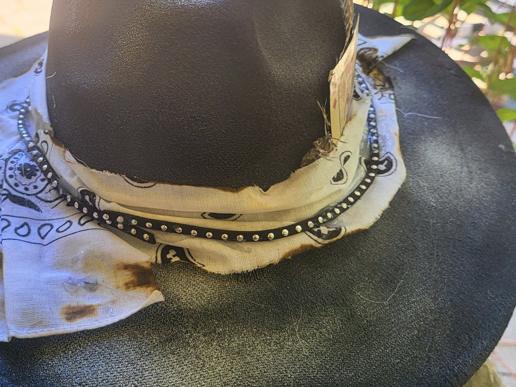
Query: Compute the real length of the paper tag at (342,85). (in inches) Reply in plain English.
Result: 2.7 inches or so.
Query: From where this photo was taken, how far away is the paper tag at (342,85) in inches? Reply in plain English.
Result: Close to 18.9 inches.
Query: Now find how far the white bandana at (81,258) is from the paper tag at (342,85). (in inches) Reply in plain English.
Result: About 6.8 inches, straight-line.
